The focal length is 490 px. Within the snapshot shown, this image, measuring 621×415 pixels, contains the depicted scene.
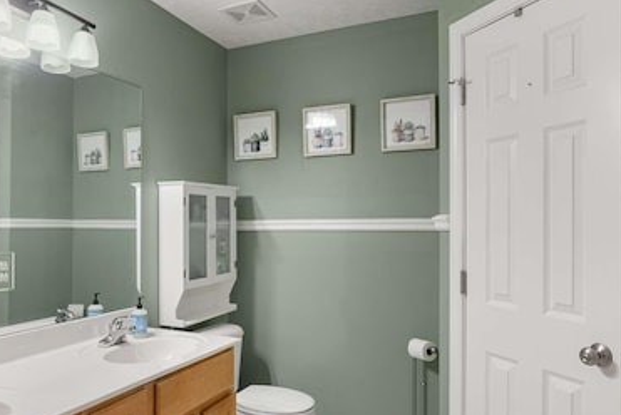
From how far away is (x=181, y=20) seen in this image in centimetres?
275

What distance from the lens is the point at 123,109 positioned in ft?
7.34

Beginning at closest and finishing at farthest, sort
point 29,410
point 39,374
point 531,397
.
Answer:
point 29,410, point 39,374, point 531,397

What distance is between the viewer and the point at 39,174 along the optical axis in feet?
5.91

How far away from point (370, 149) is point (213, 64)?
44.1 inches

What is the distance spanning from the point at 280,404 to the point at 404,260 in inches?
40.9

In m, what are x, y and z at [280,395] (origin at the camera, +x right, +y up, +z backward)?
(-0.17, -1.02, -2.61)

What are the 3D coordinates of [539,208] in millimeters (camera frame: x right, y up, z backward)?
(765, -9, -1838)

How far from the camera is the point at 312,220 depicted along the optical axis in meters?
3.02

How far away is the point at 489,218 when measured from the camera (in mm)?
2021

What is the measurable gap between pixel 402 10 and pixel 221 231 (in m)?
1.57

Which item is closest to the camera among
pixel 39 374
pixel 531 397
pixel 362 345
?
pixel 39 374

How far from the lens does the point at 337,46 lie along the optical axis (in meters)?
3.04

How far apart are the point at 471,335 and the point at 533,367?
0.28 m

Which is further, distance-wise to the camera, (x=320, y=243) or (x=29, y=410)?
(x=320, y=243)

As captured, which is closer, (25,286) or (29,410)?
(29,410)

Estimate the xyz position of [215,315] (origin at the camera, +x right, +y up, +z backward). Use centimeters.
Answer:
(-56, -63, -276)

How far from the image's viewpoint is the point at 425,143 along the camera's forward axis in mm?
2816

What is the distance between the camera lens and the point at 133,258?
89.6 inches

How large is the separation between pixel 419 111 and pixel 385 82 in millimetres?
262

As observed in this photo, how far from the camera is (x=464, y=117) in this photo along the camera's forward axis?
7.00ft

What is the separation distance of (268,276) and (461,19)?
1.74 meters

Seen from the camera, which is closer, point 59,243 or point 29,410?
point 29,410
